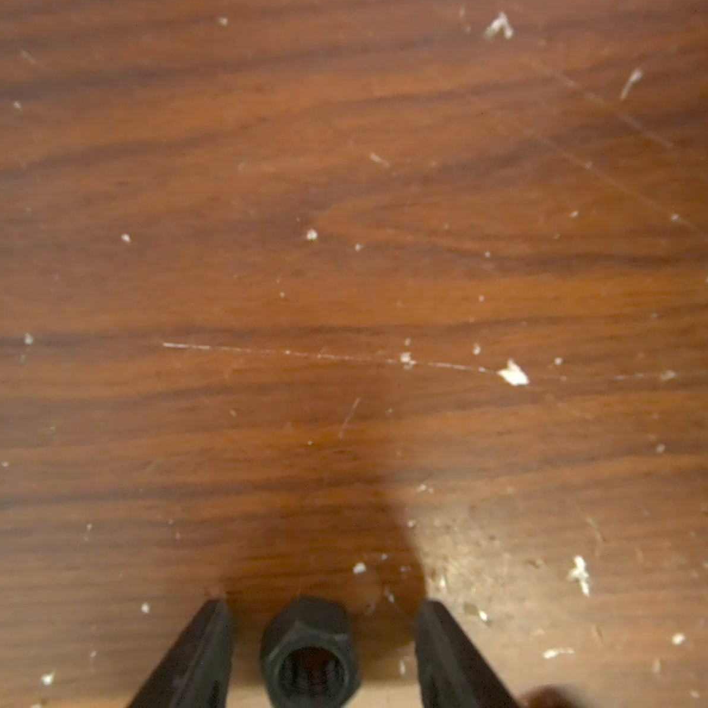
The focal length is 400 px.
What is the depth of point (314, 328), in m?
0.088
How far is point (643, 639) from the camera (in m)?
0.100
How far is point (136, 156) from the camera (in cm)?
8.3
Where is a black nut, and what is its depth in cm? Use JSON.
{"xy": [308, 659], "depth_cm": 9.3}
